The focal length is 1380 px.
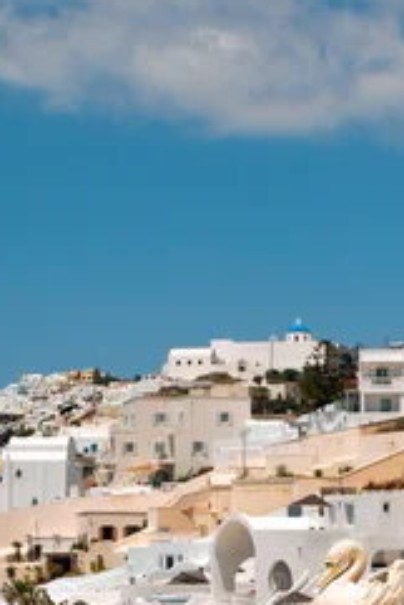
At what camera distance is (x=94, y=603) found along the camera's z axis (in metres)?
51.6

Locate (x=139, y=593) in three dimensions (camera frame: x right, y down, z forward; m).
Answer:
(-2.09, 9.54, 44.62)

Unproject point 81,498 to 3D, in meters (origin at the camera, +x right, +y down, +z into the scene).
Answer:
(-6.83, 11.04, 77.47)

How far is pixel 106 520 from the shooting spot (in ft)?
239

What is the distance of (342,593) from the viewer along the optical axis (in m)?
3.91

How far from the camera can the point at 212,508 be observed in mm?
67134

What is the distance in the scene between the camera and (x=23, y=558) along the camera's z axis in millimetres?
71244

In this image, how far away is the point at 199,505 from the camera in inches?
2723

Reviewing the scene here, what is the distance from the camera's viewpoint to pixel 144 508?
2879 inches

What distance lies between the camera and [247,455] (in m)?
75.3

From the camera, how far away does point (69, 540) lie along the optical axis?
72236 millimetres

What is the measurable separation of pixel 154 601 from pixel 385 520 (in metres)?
7.94

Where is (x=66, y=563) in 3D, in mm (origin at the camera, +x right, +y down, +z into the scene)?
(-6897, 13190, 69122)
